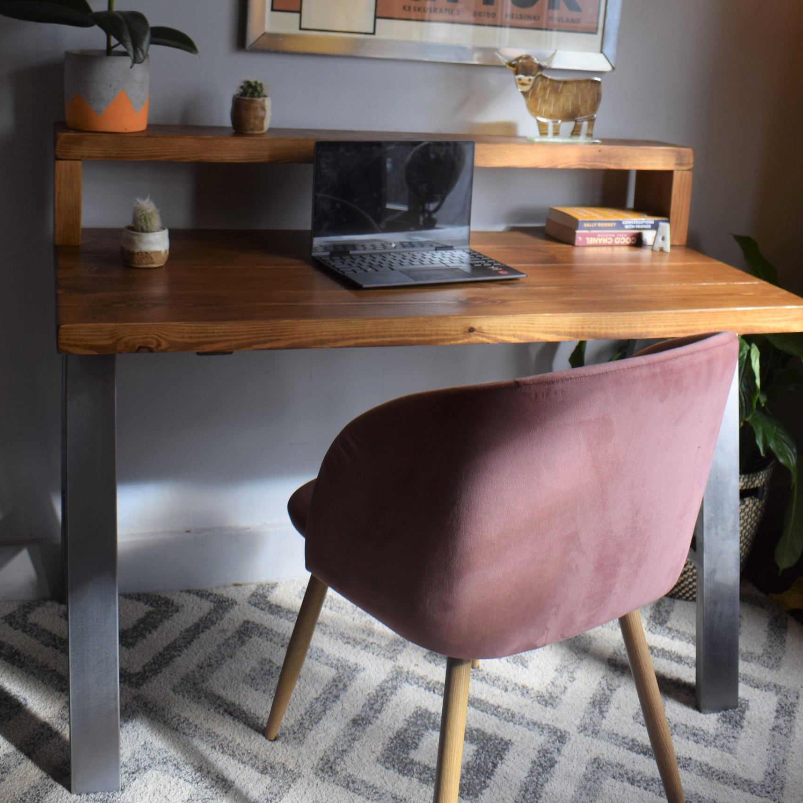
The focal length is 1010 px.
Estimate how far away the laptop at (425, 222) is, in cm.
181.1
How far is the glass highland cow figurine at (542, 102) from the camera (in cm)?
197.0
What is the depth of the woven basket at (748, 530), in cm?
222.1
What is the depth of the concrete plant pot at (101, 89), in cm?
165.9
